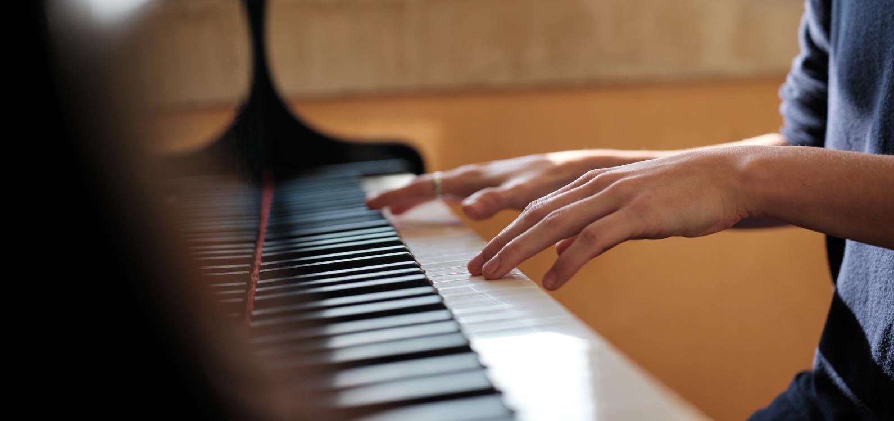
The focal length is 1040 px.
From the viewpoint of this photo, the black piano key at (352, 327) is 17.8 inches away.
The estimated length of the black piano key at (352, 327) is 3.5 inches.
